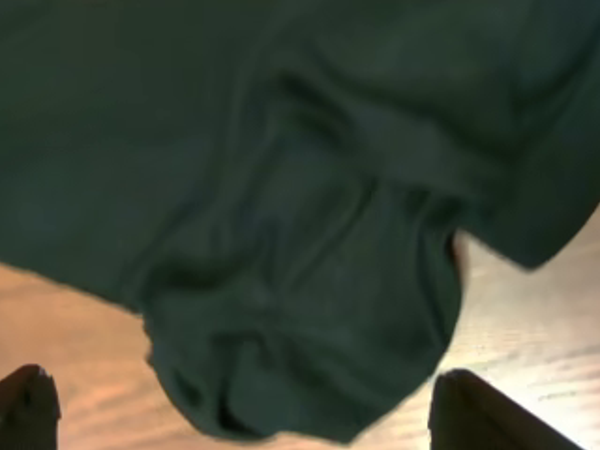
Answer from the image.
Along the gripper's forward direction, how far do the fingertips have left to the black garment at 216,141 in centimetres? Tell me briefly. Answer: About 31.2 centimeters along the axis.
Horizontally speaking, is the black garment at 216,141 right of the tool tip? True or false? Answer: False.
